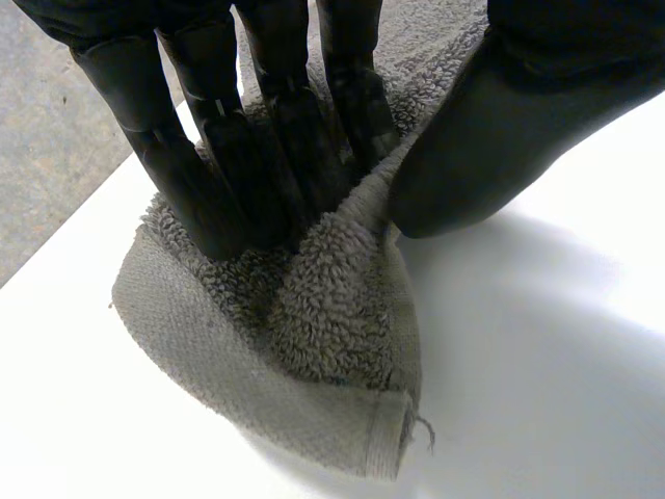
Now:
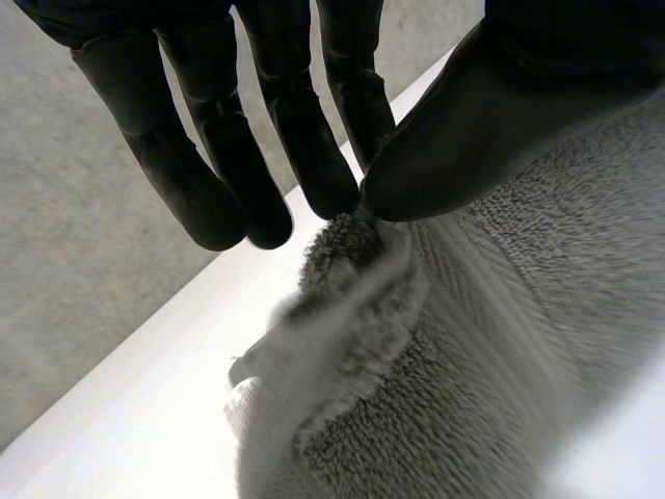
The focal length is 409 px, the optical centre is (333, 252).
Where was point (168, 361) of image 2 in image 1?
[106, 237]
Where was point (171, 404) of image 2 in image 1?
[108, 276]
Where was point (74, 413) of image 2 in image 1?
[16, 296]
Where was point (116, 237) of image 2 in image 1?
[29, 107]
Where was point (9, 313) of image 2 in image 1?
out of view
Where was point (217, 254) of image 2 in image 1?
hidden
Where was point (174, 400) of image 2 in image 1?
[111, 273]
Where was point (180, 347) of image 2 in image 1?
[117, 223]
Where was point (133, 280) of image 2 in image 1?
[60, 157]
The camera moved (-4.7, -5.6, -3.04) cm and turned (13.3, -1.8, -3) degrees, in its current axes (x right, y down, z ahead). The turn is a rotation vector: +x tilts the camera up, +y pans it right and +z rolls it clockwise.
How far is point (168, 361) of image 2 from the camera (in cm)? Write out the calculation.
Same point in image 1: (106, 237)
Lens distortion: small
With the camera's turn undone = (106, 237) rotated by (-13.3, 1.8, 3) degrees = (118, 321)
Disparity in x = 118 - 168 = -50 px
Pixels from centre = 118 - 333 = -215 px
Depth = (focal length * move right - pixels from centre * move ahead) / disparity = (409 * (-4.7) - (-215) * (-3.04)) / (-50) = (-1922.3 - 653.6) / (-50) = -2575.9 / (-50) = 51.5 cm
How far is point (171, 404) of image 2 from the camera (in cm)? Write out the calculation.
Same point in image 1: (108, 276)
Lens distortion: small
With the camera's turn undone = (108, 276) rotated by (-13.3, 1.8, 3) degrees = (113, 361)
Disparity in x = 113 - 171 = -58 px
Pixels from centre = 113 - 333 = -220 px
Depth = (focal length * move right - pixels from centre * move ahead) / disparity = (409 * (-4.7) - (-220) * (-3.04)) / (-58) = (-1922.3 - 668.8) / (-58) = -2591.1 / (-58) = 44.7 cm
